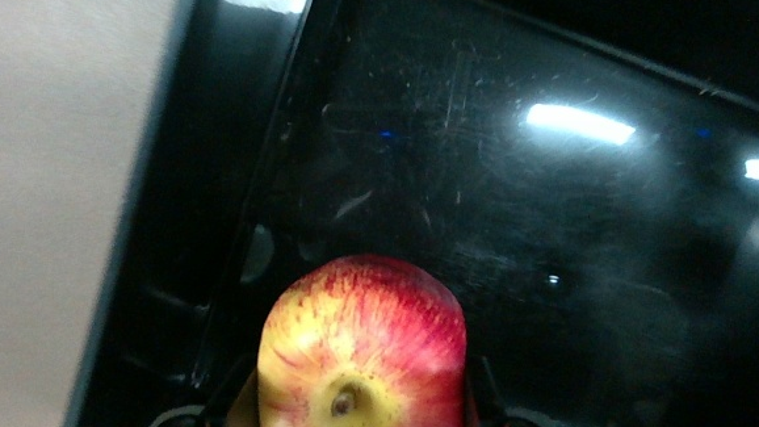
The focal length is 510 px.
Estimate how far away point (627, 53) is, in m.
0.222
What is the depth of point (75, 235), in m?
0.244
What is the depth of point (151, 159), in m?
0.138
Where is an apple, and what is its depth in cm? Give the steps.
Pixel: (361, 351)
Edges: (259, 380), (462, 380)
Size in the image = 462 - 259 = 203 px
Physical size ~ 5.7 cm
Distance from the camera = focal length * physical size / size in the image = 510 * 5.7 / 203 = 14.3 cm
